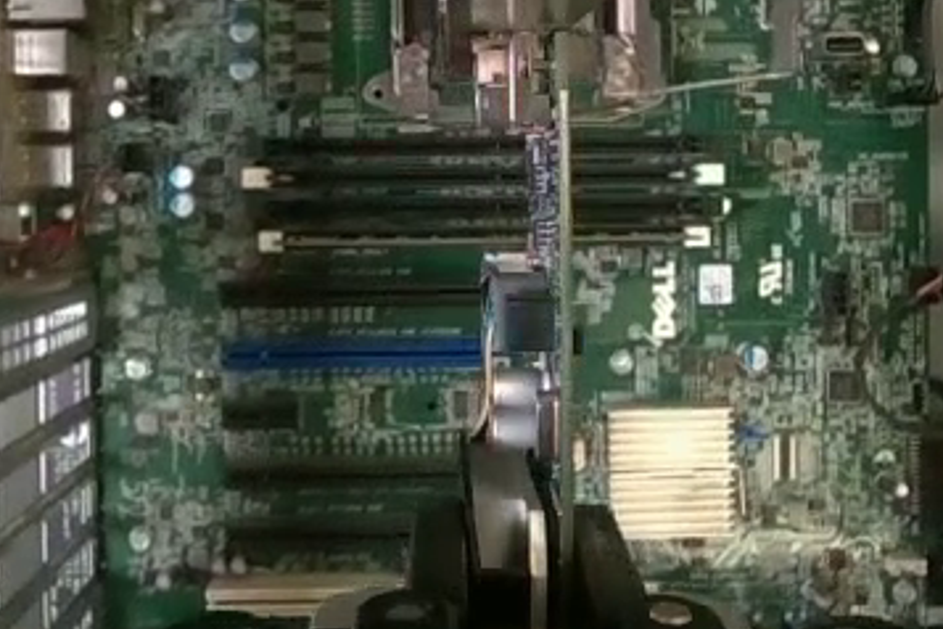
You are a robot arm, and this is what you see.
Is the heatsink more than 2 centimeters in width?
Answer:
Yes
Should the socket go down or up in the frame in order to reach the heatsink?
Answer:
Down
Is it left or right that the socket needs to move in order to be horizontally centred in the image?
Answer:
Left
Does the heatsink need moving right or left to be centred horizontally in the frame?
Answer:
Left
